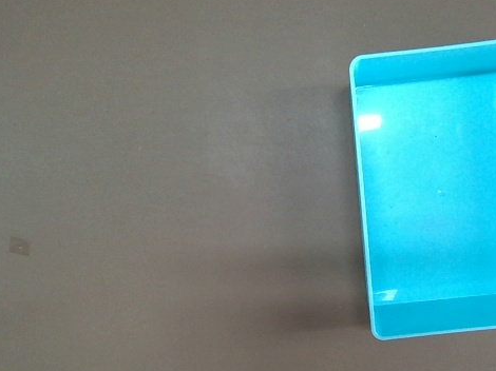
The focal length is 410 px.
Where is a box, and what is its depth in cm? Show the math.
Pixel: (457, 51)
Edge pixels: (463, 44), (486, 329)
Size in pixels = sqrt((486 - 463)^2 + (329 - 44)^2) = 286 px
Physical size: about 32.4 cm
Distance from the camera = focal length * physical size / size in pixels = 410 * 32.4 / 286 = 46.4 cm
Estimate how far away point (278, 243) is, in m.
0.567
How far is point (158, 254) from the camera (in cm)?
57.3
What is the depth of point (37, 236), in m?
0.573
